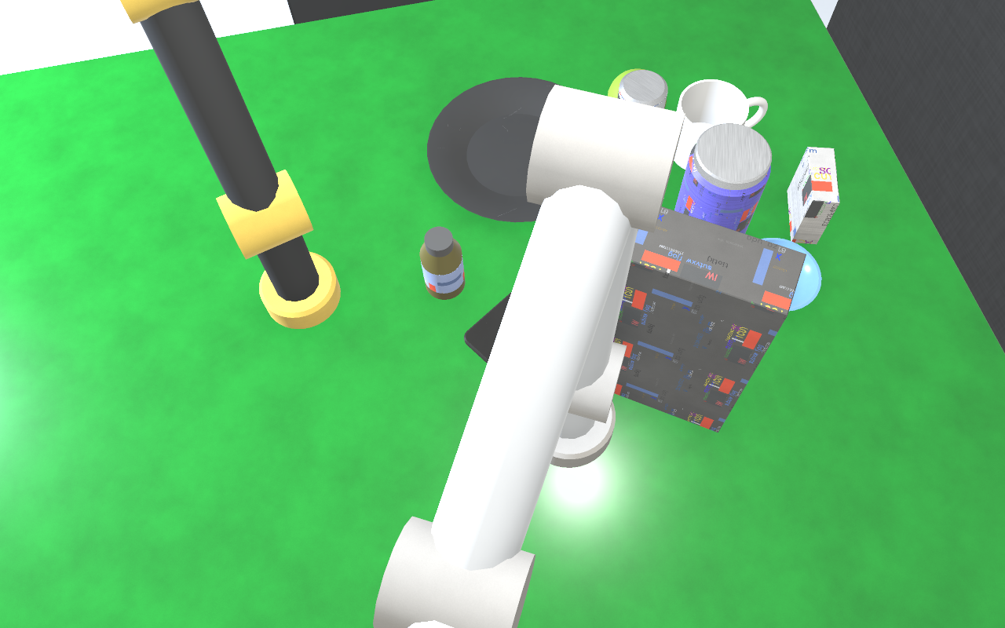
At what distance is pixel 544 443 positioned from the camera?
1.626 ft

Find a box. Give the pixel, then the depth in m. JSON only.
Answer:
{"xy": [700, 315], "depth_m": 0.707}

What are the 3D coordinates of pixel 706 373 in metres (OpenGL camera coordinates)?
(0.187, -0.054, -0.788)

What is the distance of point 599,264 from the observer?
19.34 inches

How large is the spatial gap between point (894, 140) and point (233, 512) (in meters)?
1.079

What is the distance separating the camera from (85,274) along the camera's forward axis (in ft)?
3.255

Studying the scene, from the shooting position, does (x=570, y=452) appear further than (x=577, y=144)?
Yes

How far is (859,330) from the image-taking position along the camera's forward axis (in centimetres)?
94.0

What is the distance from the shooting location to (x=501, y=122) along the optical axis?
3.543 feet

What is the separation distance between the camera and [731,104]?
1.026 m

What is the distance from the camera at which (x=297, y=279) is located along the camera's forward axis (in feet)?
2.932

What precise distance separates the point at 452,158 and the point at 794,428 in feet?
1.648

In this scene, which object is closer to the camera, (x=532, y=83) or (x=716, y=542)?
(x=716, y=542)

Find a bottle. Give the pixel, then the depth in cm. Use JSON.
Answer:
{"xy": [442, 264], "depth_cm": 90.7}

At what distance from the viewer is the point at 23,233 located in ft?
3.347

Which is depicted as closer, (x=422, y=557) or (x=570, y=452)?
(x=422, y=557)

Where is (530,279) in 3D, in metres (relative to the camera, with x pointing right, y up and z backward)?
(0.016, 0.020, -0.495)

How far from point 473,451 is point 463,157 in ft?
2.041

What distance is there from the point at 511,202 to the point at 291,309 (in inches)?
11.21
